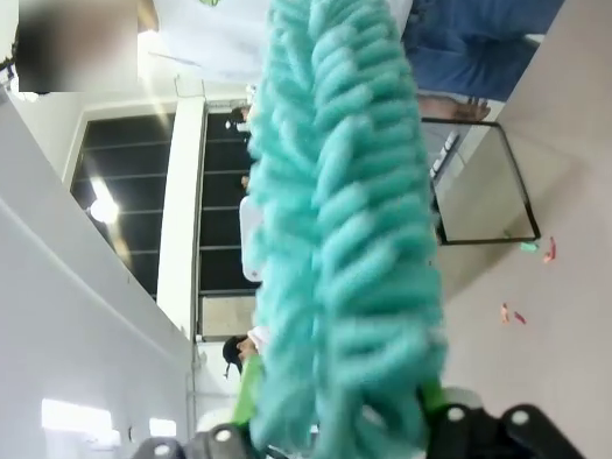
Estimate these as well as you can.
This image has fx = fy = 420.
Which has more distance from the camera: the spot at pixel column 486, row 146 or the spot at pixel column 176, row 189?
My answer is the spot at pixel column 176, row 189.
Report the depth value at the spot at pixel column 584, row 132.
Looks like 41.2 centimetres.
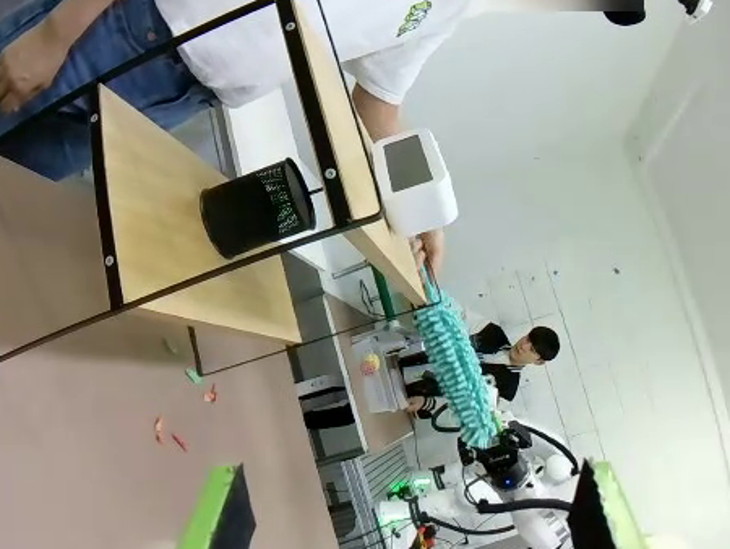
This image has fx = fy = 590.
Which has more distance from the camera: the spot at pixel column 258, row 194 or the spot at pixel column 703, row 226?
My answer is the spot at pixel column 703, row 226.
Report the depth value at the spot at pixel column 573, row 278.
Looks like 358.3 centimetres.
